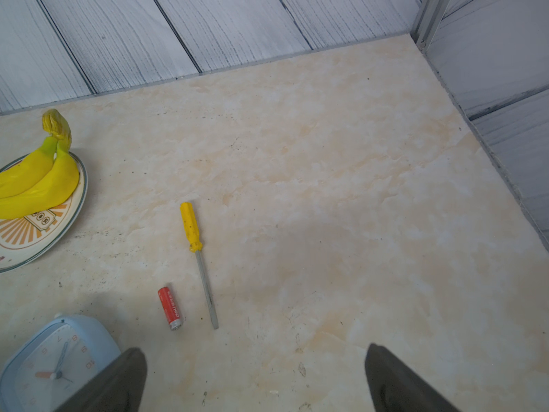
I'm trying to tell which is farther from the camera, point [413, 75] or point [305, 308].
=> Point [413, 75] is the farther one.
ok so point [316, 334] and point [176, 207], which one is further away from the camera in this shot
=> Point [176, 207] is the farther one.
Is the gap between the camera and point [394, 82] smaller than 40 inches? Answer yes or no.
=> Yes
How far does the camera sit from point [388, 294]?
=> 10.2 inches, roughly.
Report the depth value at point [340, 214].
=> Around 12.1 inches.
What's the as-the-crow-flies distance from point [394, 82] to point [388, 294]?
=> 13.0 inches
